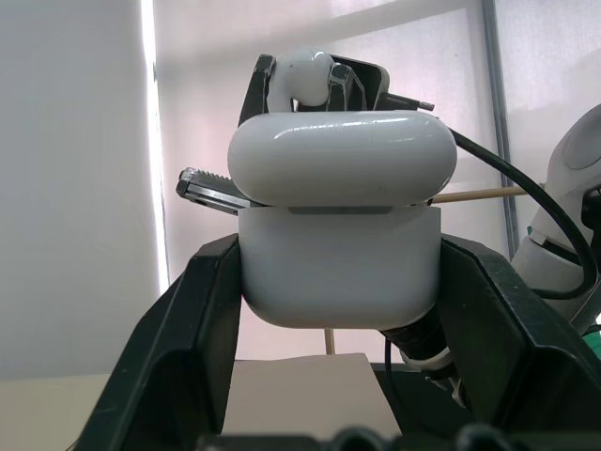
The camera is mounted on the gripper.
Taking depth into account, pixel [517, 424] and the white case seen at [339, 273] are 4 centimetres apart.
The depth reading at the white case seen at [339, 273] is 9 centimetres.
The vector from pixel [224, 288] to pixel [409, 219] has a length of 4 centimetres.
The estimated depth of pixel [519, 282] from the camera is 7 centimetres.
